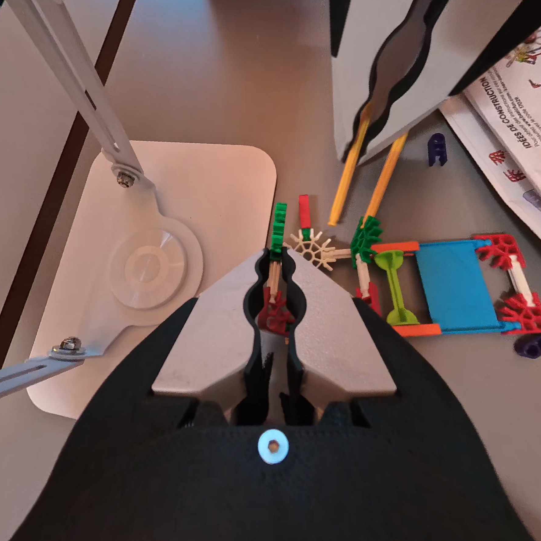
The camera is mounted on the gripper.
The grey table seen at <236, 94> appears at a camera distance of 22.4cm.
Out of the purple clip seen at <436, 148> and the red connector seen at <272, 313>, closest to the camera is the red connector.
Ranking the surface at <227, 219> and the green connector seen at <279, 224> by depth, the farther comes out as the surface at <227, 219>.
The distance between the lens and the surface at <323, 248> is 16.7cm.
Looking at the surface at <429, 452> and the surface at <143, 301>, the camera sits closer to the surface at <429, 452>.
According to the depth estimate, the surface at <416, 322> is 14.6cm from the camera.
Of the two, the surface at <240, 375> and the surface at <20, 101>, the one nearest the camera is the surface at <240, 375>.
